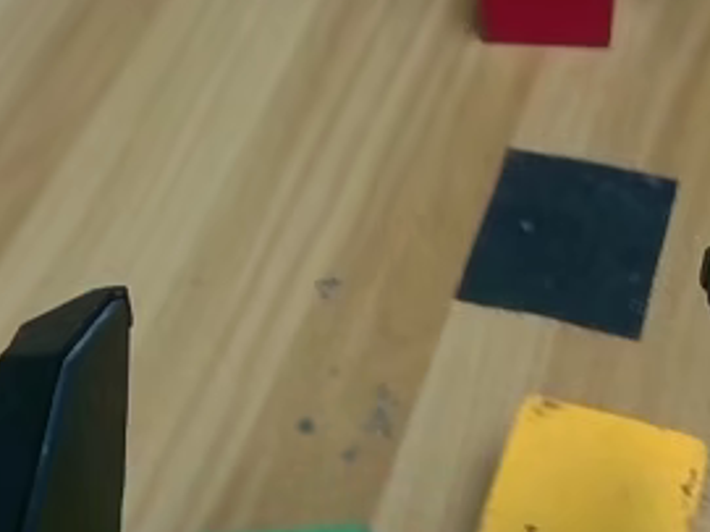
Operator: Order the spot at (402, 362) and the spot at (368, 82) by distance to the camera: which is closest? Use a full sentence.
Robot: From the camera's viewpoint, the closer of the spot at (402, 362) and the spot at (368, 82) is the spot at (402, 362).
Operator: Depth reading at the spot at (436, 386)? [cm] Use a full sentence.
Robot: From the viewpoint of this photo, the spot at (436, 386) is 26.7 cm away.
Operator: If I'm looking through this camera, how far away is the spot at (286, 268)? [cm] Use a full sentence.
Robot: The z-distance from the camera to the spot at (286, 268) is 29.4 cm.
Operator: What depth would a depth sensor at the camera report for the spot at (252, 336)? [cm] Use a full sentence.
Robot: From where the picture was taken, the spot at (252, 336) is about 28.3 cm away.
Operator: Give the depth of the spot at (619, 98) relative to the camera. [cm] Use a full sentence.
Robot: From the viewpoint of this photo, the spot at (619, 98) is 31.1 cm away.
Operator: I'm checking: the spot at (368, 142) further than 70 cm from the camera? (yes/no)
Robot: No.
